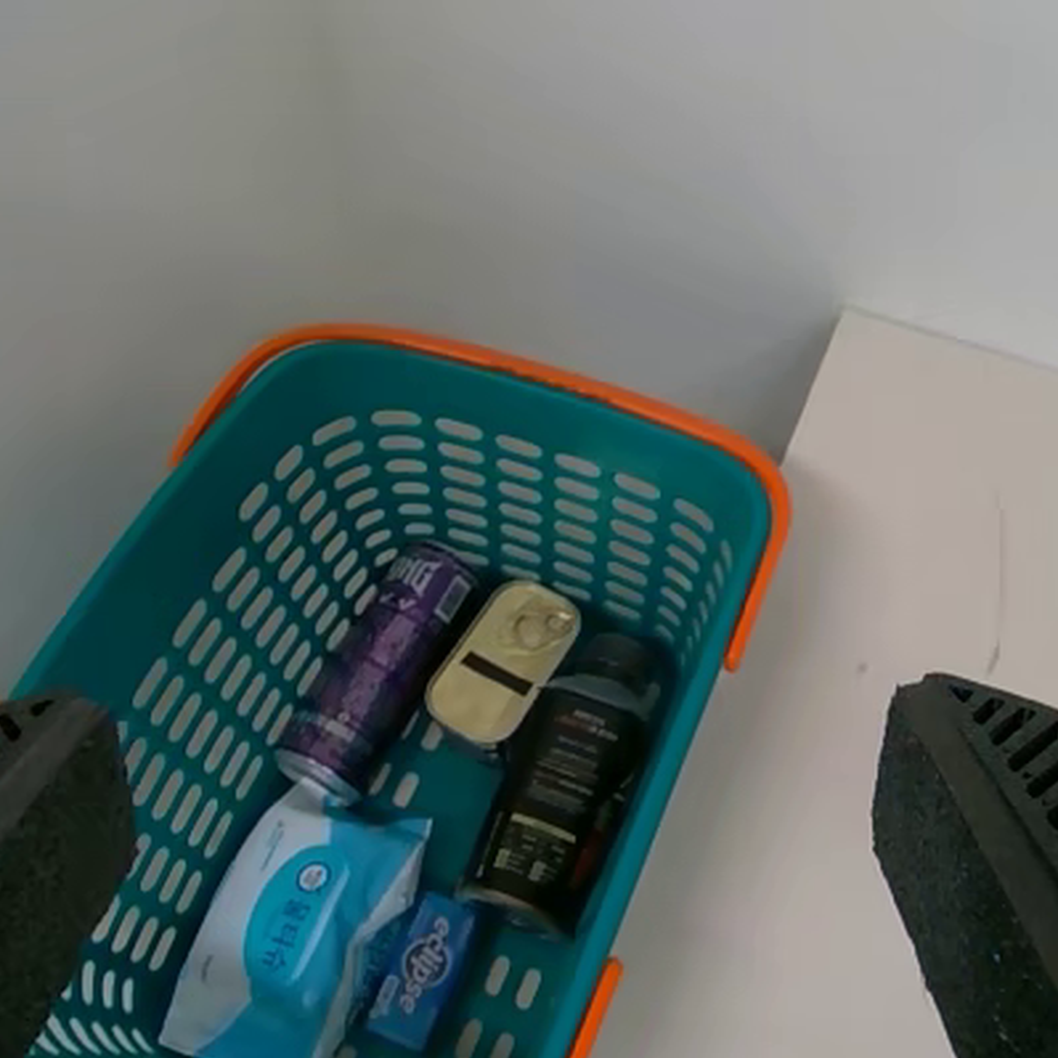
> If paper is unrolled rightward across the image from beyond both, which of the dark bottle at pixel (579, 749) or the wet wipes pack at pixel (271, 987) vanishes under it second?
the dark bottle
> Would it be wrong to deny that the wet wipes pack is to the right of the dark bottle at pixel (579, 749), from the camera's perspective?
no
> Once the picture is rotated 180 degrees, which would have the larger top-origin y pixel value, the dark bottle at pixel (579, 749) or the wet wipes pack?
the dark bottle
